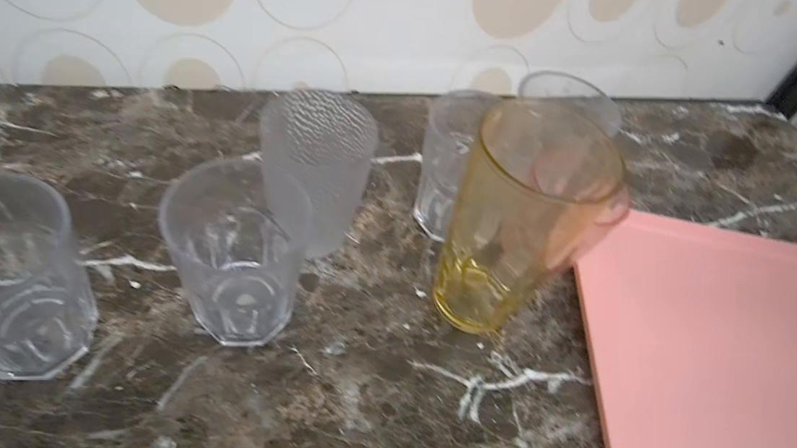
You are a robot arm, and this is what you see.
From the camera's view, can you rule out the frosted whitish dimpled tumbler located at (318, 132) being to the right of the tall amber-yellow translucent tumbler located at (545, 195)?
Yes
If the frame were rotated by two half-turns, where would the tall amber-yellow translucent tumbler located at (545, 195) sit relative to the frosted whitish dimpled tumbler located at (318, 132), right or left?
Right
